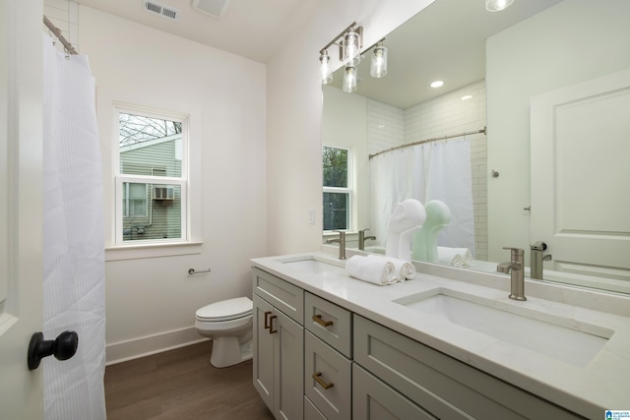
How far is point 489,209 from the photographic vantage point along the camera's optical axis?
1.07 m

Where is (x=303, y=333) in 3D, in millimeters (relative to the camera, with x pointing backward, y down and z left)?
(-1120, 520, 47)

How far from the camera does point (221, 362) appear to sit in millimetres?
1990

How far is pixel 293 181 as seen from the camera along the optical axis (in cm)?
229

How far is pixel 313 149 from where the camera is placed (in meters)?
2.05

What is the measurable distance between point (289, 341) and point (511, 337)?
0.85 meters

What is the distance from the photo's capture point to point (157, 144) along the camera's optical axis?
235 centimetres

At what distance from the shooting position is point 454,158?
1.20 meters

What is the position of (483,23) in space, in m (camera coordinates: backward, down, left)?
(-1.06, -0.74, -0.67)

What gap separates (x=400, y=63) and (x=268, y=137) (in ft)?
5.27

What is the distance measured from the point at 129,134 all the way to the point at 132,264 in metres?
1.08

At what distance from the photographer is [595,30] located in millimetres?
810

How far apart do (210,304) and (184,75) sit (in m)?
2.01

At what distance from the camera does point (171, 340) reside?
226cm

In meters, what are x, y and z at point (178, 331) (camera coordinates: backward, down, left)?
(-2.29, 1.05, 1.17)

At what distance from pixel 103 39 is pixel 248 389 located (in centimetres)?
273

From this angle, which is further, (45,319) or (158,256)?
(158,256)

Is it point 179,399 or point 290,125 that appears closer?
point 179,399

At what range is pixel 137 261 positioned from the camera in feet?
7.02

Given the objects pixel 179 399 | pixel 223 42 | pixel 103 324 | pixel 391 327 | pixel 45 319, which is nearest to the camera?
pixel 391 327

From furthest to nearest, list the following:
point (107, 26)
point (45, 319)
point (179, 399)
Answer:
1. point (107, 26)
2. point (179, 399)
3. point (45, 319)

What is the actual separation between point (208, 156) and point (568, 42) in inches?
93.6

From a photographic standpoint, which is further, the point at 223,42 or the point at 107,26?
the point at 223,42
